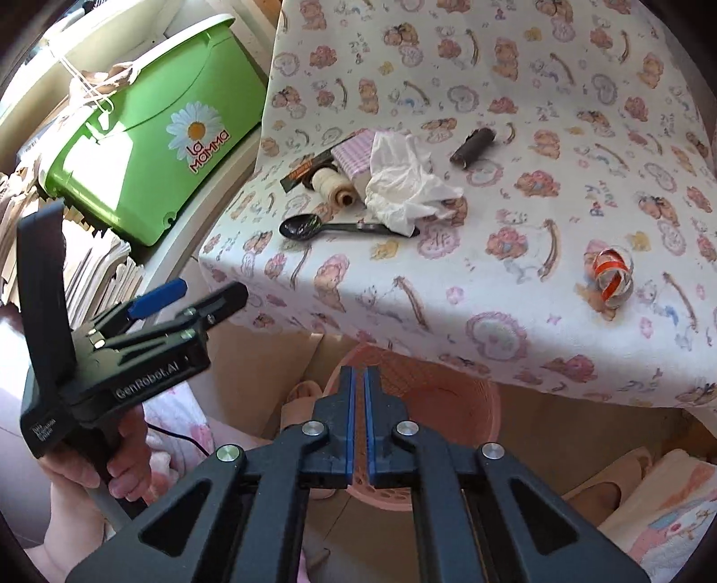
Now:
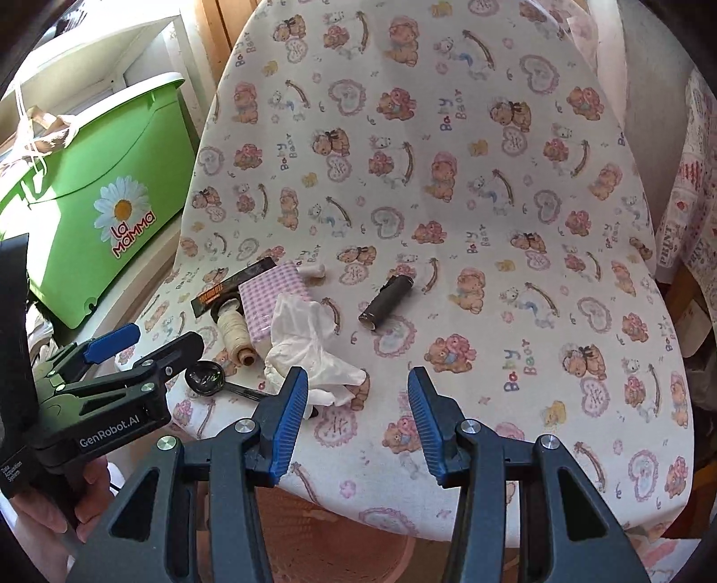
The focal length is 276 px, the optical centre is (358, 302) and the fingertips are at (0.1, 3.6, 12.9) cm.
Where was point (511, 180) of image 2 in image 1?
[568, 63]
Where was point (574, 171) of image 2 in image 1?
[621, 58]
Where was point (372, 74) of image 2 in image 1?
out of view
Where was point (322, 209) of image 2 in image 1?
[400, 92]
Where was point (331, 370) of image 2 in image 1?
[431, 183]
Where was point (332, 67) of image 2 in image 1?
out of view
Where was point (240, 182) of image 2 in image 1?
[318, 79]
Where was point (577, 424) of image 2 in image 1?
[662, 256]
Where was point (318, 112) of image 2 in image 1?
[383, 12]
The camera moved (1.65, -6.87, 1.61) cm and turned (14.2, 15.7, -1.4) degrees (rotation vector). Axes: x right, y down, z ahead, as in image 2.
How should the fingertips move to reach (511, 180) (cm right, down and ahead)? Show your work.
Match in image 1: (568, 63)
Lens distortion: too large to triangulate
Depth ~ 20.7 cm
Right of the camera ~ 14.1 cm
Down from the camera ~ -11.2 cm
From the fingertips = (right, down, depth) - fingertips = (14.1, -11.2, 20.7) - (0.1, 3.6, 12.9) = (14.0, -14.8, 7.8) cm
Is that point where the fingertips would close? no
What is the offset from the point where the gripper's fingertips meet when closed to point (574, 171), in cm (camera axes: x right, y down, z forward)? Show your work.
Match in image 1: (621, 58)
Lens distortion: too large to triangulate
Depth ~ 17.1 cm
Right of the camera ~ 19.6 cm
Down from the camera ~ -11.8 cm
From the fingertips = (right, down, depth) - fingertips = (19.6, -11.8, 17.1) - (0.1, 3.6, 12.9) = (19.5, -15.4, 4.2) cm
Is that point where the fingertips would close? no
